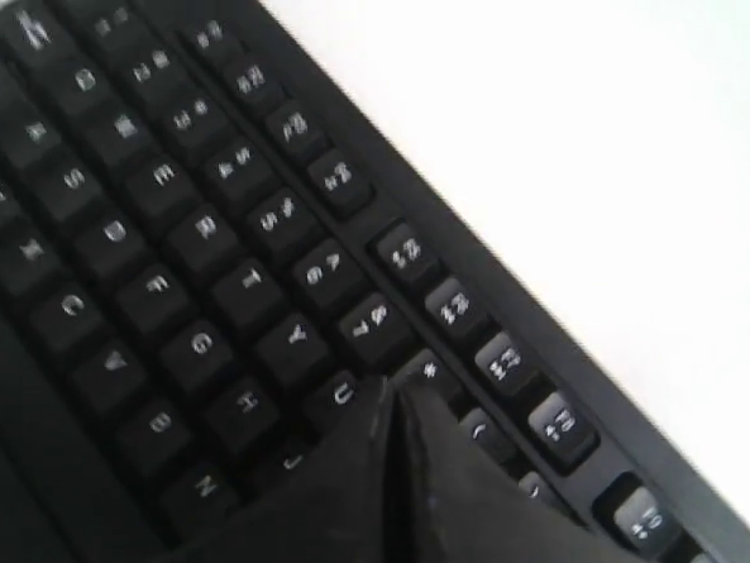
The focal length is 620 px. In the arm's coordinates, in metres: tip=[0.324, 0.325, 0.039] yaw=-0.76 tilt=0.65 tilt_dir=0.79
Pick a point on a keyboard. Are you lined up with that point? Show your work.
Keyboard: at (173, 242)
Going straight down, the gripper lands at: (387, 456)
Error right in the image ≈ -0.057 m
Error up in the image ≈ 0.052 m
Image right, in the arm's axes = (cos(yaw), sin(yaw)) = (cos(-0.76), sin(-0.76)) = (0.725, -0.689)
Image up, in the arm's axes = (-sin(yaw), cos(yaw)) = (0.689, 0.725)
Move = error right × image right + error up × image up = -0.057 × (0.725, -0.689) + 0.052 × (0.689, 0.725) = (-0.005, 0.077) m
Goal = tip + move = (0.324, 0.325) + (-0.005, 0.077) = (0.319, 0.402) m
Length of the move = √((-0.005)² + 0.077²) = 0.077 m
Lined up (within 0.02 m)? 0.077 ≥ 0.02, so no
